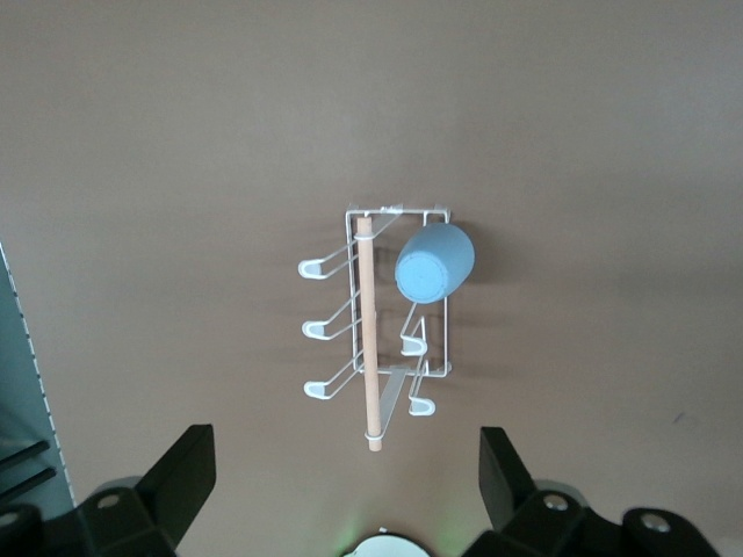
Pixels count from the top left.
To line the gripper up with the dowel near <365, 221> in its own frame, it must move 9.7 centimetres up.
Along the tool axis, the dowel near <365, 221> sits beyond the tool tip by 26.0 centimetres.
